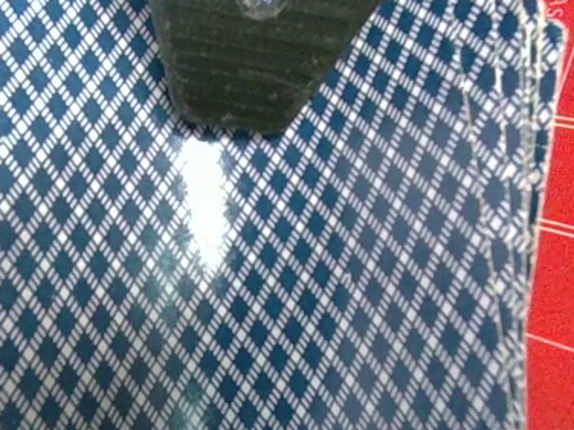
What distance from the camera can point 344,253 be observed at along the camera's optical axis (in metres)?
0.063

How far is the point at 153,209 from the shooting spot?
0.211 ft

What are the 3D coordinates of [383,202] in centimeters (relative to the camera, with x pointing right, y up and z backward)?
(1.0, 0.1, -6.3)

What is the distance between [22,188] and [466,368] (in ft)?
0.158

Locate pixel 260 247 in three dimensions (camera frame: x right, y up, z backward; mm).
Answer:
(-3, -4, -65)

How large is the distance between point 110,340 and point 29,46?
0.107ft

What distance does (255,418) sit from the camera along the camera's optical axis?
62mm

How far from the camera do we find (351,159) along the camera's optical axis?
6.5 centimetres

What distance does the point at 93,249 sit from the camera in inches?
2.46

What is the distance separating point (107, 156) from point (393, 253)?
0.105 feet

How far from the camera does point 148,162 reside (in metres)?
0.065

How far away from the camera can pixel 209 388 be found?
6.3cm

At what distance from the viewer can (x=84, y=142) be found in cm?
6.3

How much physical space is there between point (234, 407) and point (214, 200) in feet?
0.073

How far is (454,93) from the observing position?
64 mm

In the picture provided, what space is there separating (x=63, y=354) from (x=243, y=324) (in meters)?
0.019

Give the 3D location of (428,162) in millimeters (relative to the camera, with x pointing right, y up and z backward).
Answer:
(14, 5, -63)

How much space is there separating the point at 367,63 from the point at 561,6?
0.194 m
